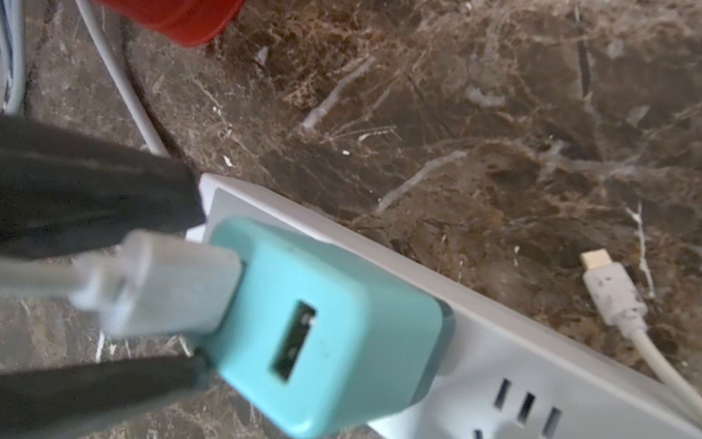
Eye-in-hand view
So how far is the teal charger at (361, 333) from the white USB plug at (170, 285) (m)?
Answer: 0.031 m
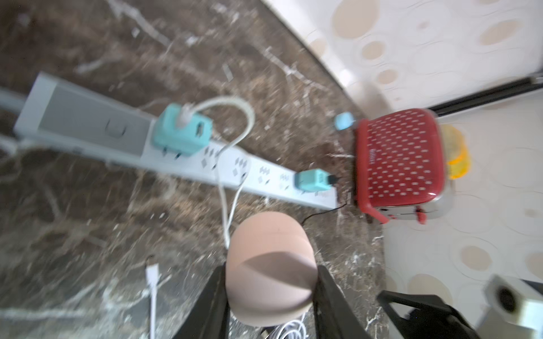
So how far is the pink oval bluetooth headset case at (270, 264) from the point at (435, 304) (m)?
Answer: 0.272 m
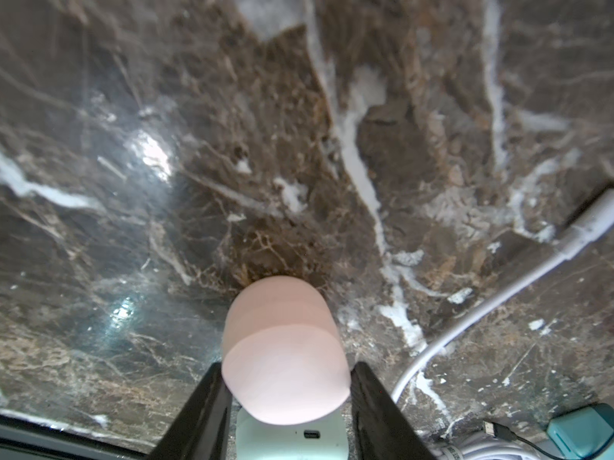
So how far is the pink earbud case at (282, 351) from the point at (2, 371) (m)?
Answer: 0.115 m
